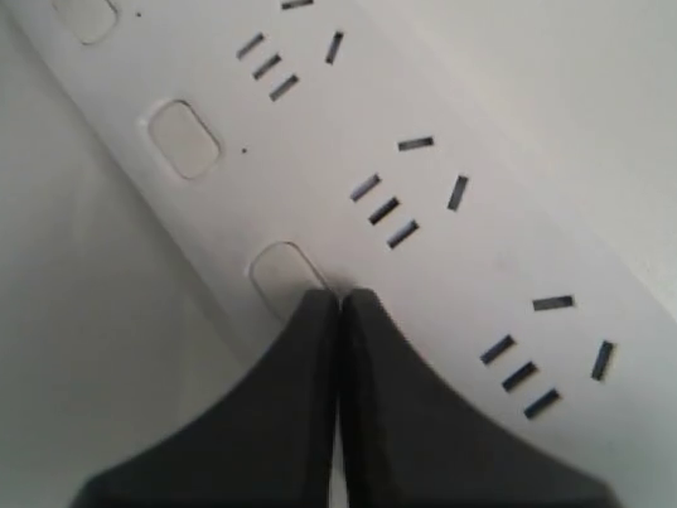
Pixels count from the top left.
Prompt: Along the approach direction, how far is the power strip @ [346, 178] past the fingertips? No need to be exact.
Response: Approx. 2 centimetres.

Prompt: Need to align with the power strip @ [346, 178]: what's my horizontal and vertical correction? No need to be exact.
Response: Right 0 centimetres and up 3 centimetres.

